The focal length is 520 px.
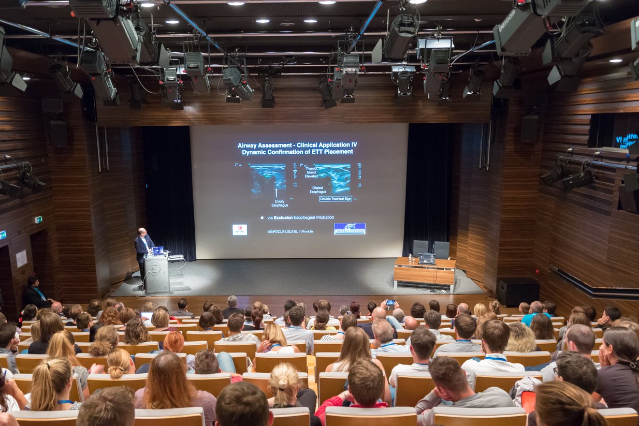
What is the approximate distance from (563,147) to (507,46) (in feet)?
21.1

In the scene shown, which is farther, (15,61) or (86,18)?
(15,61)

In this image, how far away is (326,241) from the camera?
1408 cm

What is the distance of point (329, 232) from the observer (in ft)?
46.1

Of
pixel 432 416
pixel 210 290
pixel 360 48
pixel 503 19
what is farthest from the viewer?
pixel 210 290

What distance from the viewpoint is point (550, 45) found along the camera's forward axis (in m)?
5.67

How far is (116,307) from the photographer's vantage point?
6.74 m

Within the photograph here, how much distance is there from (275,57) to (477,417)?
29.1ft

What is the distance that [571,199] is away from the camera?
9.78m

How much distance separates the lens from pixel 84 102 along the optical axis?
10.8 m

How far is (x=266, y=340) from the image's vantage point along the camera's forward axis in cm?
541

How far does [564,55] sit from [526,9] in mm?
1983

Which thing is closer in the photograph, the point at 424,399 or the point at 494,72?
the point at 424,399

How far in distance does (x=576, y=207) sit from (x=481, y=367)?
22.9ft

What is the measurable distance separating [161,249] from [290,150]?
4.09 metres

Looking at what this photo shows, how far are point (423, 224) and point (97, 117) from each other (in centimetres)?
858

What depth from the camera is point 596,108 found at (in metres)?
8.96

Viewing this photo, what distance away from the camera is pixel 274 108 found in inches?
455

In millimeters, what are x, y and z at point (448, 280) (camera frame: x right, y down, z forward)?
(2878, 1527, 11810)

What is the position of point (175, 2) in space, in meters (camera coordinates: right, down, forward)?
(-1.60, -2.32, 5.83)

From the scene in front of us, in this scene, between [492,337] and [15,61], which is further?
[15,61]

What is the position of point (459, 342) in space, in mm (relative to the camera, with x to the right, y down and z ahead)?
(1264, 1182, 4733)

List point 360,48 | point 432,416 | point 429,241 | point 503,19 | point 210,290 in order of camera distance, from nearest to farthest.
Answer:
point 432,416, point 503,19, point 360,48, point 210,290, point 429,241
